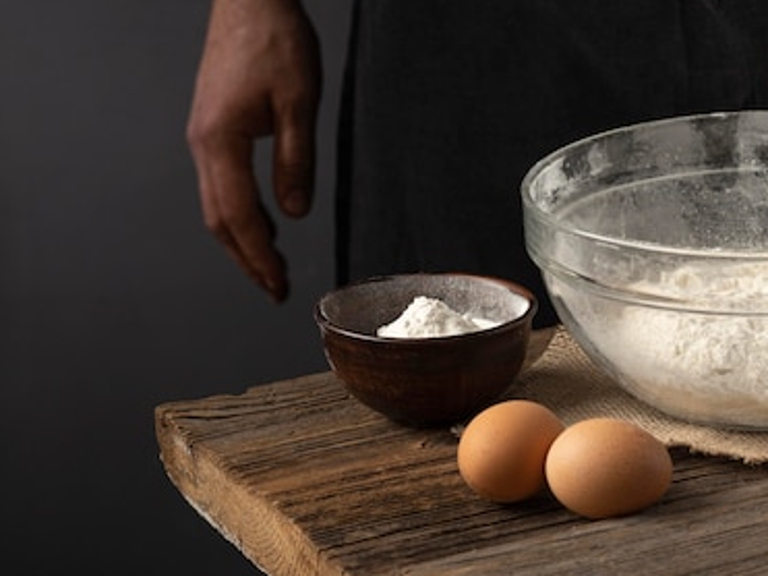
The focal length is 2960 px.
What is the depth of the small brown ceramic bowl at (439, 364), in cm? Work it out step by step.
Endpoints: (317, 327), (532, 327)
Physical size ≈ 10.9 cm
Size in pixels = 532 - 317 = 215 px
Distance = focal length * physical size / size in pixels = 2960 * 10.9 / 215 = 150.1 cm
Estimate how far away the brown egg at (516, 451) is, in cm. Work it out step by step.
Endpoints: (460, 433), (560, 433)
Physical size ≈ 4.9 cm
Size in pixels = 560 - 460 = 100 px
Distance = focal length * physical size / size in pixels = 2960 * 4.9 / 100 = 145.0 cm
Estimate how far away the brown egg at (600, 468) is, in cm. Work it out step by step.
Endpoints: (545, 468), (672, 468)
Physical size ≈ 6.1 cm
Size in pixels = 672 - 545 = 127 px
Distance = focal length * physical size / size in pixels = 2960 * 6.1 / 127 = 142.2 cm
